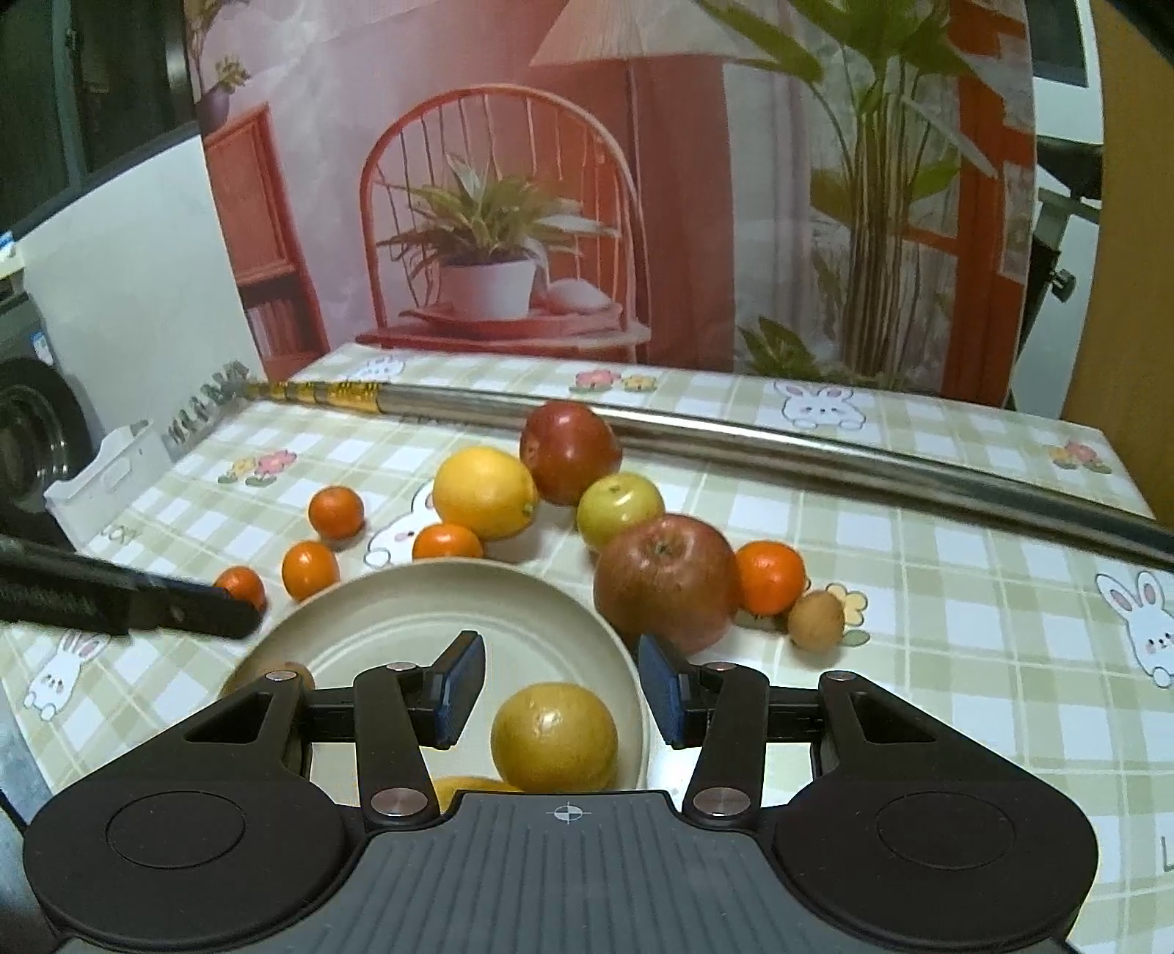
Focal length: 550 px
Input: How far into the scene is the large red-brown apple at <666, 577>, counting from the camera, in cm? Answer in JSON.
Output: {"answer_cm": 22.0}
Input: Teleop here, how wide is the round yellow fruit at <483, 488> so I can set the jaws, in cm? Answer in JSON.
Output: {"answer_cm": 6.1}
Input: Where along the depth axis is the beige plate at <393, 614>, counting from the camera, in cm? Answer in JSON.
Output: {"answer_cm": 27.2}
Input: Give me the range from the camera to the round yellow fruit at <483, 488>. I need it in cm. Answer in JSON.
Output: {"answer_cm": 29.8}
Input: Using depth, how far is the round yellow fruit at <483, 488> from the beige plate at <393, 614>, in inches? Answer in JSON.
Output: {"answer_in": 3.3}
